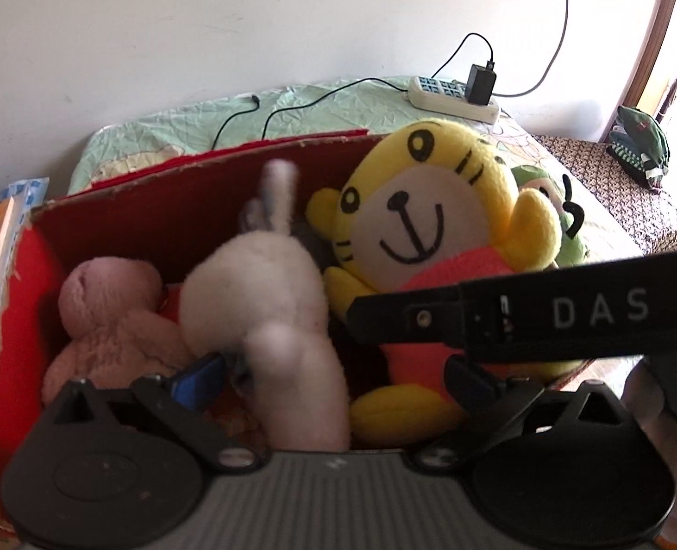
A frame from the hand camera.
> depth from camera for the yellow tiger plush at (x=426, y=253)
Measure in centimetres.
About 15.2 centimetres
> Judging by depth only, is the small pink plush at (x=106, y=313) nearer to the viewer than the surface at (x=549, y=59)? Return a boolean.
True
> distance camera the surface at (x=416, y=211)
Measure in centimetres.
About 15.4 centimetres
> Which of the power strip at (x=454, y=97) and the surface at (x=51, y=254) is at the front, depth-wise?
The surface at (x=51, y=254)
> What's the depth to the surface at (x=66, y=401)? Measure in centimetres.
About 7.0 centimetres
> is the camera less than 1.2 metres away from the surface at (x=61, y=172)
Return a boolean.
True
